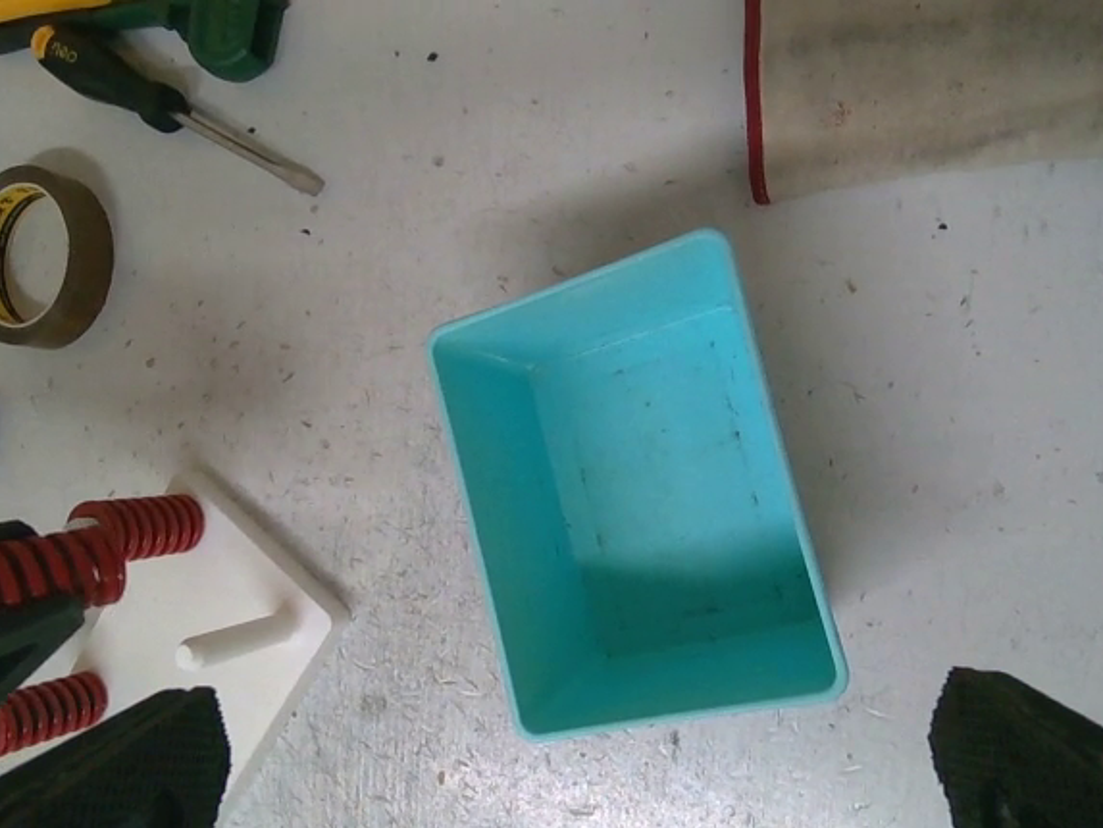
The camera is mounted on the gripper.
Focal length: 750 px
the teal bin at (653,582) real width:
12.2cm
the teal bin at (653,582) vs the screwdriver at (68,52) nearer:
the teal bin
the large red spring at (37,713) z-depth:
36.5cm
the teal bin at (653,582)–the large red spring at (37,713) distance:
31.2cm
